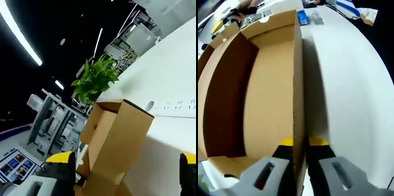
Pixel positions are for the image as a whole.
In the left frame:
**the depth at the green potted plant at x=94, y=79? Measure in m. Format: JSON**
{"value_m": 0.682}

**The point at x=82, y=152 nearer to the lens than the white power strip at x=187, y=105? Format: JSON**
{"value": false}

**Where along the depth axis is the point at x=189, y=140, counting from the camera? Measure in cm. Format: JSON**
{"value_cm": 13.6}

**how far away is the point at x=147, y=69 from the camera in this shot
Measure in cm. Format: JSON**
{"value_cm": 59.1}

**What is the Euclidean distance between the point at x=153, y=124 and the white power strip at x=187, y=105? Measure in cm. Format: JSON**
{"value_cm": 11.0}

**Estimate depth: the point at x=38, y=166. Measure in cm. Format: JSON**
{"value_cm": 186.8}

